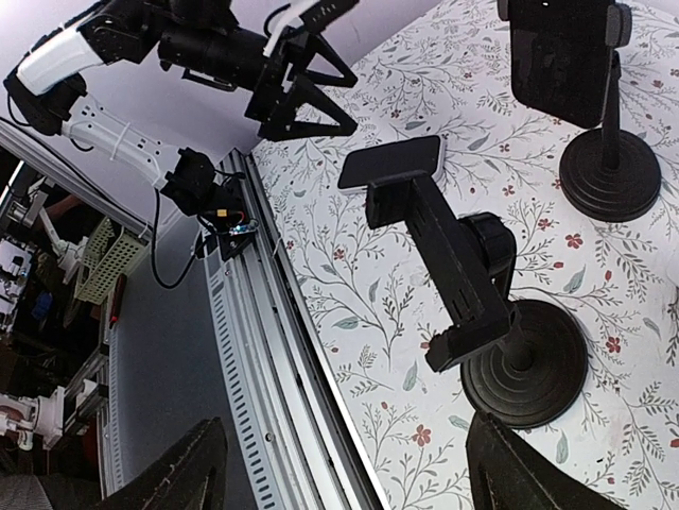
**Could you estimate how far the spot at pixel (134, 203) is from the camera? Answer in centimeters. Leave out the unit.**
75.2

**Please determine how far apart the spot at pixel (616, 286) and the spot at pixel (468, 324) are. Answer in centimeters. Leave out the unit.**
24.7

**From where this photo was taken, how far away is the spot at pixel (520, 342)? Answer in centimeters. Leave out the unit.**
23.2

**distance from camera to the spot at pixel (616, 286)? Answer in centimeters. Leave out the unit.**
25.1

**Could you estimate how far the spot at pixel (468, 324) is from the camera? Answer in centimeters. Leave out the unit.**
10.6

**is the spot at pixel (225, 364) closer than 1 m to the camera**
yes

